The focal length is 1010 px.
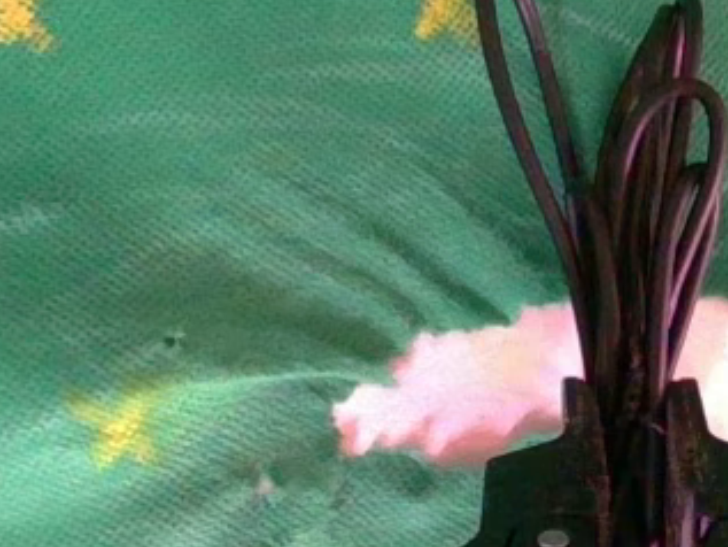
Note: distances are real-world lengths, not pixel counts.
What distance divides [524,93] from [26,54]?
7.5 cm

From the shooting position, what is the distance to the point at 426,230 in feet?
0.539

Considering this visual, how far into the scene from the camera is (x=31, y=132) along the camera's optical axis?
0.166 m

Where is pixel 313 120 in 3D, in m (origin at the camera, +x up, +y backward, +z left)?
(0.023, -0.165, 0.007)

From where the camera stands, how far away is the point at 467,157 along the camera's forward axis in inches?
6.46

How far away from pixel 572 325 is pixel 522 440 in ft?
0.068

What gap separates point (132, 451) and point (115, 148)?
0.153 feet

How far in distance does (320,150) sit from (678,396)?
2.68 inches

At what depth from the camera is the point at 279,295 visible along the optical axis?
164 millimetres

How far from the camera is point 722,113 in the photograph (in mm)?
148

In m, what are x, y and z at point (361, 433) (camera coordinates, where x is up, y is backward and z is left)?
(-0.026, -0.164, 0.000)

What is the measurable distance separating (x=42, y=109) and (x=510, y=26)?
72mm

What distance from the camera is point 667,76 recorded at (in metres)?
0.152

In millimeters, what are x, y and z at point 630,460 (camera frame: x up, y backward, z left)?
(-27, -141, -39)

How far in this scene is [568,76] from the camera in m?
0.164

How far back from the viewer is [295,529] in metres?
0.163

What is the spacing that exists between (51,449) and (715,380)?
107mm

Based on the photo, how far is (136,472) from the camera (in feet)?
0.539
